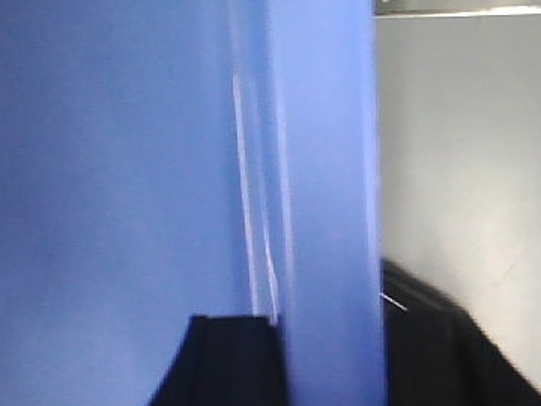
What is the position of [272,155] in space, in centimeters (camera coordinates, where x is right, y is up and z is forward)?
(0.0, 0.7, 10.5)

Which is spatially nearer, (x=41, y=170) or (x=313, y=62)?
(x=313, y=62)

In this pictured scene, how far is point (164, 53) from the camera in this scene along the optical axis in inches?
7.85

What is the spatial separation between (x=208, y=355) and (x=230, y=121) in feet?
0.364

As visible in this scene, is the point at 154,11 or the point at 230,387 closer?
the point at 230,387

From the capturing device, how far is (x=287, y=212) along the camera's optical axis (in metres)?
0.105

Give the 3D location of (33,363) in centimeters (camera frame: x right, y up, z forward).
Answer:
(-6.7, -4.5, 22.0)

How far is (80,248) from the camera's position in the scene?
0.216 m

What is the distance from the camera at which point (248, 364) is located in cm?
9.7

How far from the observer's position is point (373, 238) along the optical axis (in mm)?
104

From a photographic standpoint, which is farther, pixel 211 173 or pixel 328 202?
pixel 211 173

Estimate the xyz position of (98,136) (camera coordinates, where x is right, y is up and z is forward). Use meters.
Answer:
(-0.047, 0.018, 0.207)

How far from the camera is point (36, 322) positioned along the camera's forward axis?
0.718 ft

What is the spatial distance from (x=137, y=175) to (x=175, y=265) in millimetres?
28

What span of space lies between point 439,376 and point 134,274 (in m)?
0.136

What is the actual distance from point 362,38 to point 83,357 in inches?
5.93

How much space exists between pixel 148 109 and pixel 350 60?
0.110m

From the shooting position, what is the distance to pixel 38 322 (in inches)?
8.61

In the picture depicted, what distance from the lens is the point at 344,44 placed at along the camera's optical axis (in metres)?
0.102

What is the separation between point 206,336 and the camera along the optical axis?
4.08 inches
